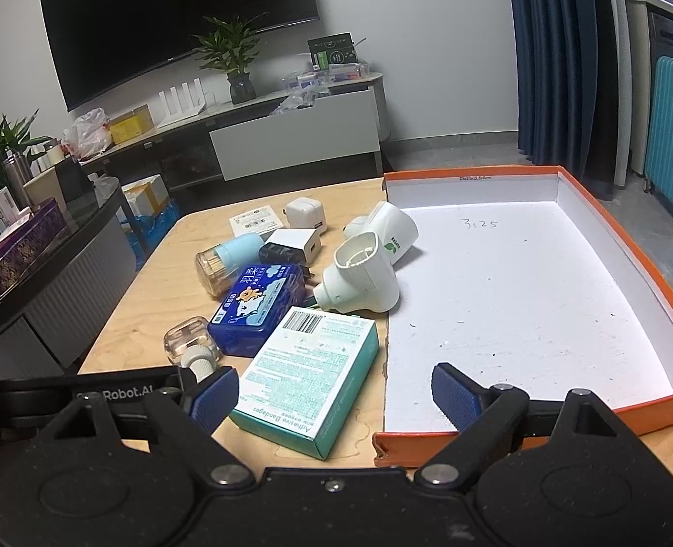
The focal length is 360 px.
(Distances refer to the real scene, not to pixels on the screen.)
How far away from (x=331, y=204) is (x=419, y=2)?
1412 mm

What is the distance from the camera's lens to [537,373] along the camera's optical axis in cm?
21.6

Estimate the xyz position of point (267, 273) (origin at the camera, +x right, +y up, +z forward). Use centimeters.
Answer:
(-5.9, 0.0, 30.6)

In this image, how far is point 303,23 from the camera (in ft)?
4.39

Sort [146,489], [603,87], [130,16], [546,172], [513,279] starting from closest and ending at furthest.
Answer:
[146,489] → [513,279] → [546,172] → [603,87] → [130,16]

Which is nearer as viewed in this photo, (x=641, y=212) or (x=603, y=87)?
(x=603, y=87)

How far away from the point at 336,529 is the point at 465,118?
1.88 metres

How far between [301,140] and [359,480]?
1.29m

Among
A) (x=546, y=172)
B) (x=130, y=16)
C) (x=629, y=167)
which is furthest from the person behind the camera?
(x=629, y=167)

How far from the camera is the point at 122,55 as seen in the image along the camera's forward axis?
4.212 feet

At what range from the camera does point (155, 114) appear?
1515 millimetres

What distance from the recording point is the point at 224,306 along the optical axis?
0.28 m

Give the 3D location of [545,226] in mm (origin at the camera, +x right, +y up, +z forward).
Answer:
(232, 54, 352)

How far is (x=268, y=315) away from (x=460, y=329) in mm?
146

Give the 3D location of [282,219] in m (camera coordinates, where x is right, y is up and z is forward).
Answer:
(-0.073, 0.074, 0.485)

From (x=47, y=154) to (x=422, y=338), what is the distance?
1.97m

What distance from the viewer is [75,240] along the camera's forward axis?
1.676ft

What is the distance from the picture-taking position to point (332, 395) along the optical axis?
0.674 feet

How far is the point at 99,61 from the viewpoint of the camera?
1282 mm

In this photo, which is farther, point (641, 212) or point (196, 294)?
point (641, 212)

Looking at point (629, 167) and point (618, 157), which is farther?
point (629, 167)

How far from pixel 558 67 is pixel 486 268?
1230mm

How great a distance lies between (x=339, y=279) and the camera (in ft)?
0.92
